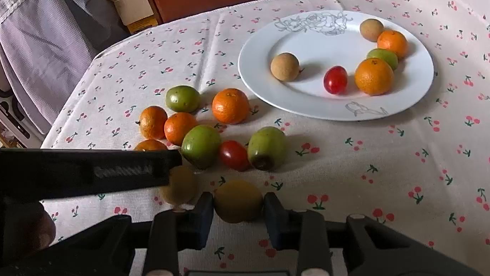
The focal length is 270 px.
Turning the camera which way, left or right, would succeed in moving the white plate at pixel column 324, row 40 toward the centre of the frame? right
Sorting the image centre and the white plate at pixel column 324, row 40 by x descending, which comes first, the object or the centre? the object
